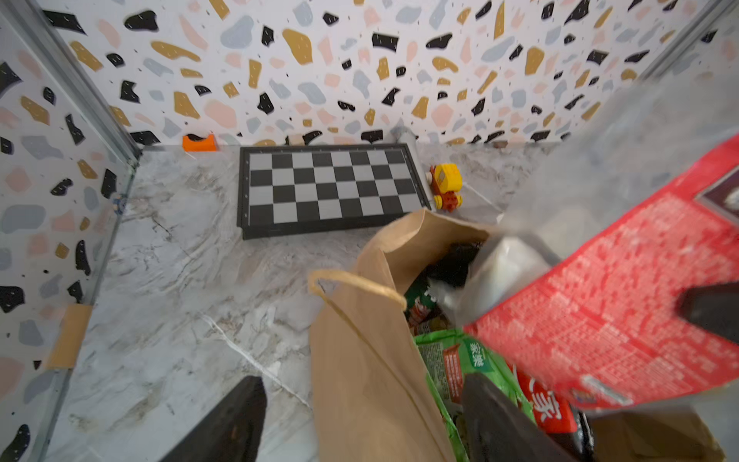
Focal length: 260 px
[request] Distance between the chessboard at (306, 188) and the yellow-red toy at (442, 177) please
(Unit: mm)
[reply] 277 mm
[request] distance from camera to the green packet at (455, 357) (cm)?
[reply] 24.5 cm
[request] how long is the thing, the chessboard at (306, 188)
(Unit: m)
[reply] 0.352 m
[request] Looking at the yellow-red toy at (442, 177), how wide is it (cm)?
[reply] 6.3 cm
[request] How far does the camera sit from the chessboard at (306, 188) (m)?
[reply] 0.483 m
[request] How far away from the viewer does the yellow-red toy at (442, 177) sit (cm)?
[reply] 53.5 cm
